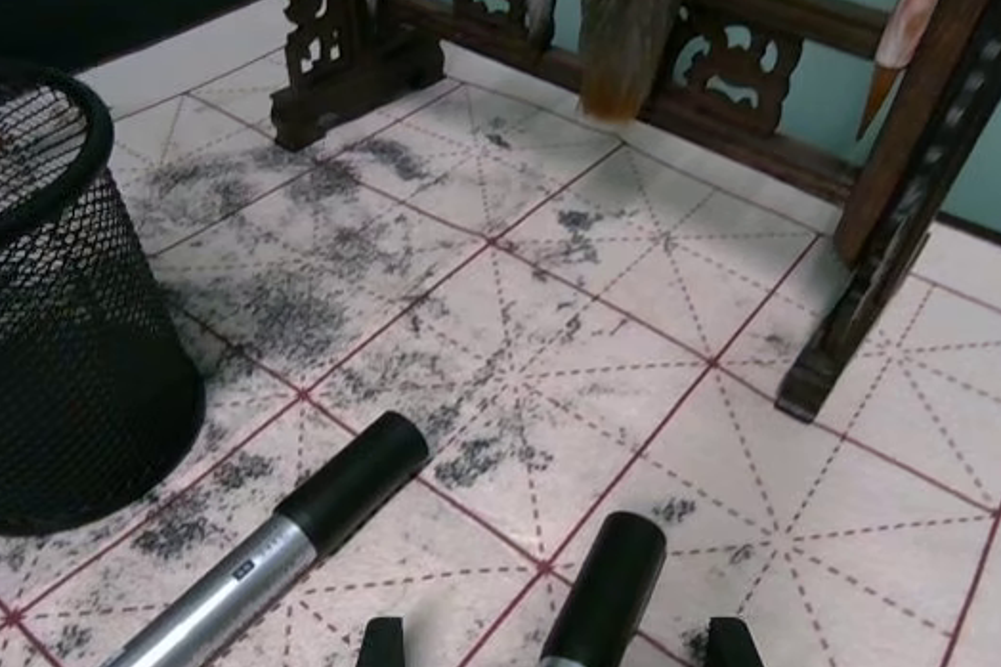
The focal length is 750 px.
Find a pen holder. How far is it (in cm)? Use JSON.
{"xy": [29, 310], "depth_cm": 16.9}
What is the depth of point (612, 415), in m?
0.247
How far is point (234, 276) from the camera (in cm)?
28.5
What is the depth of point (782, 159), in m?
0.249
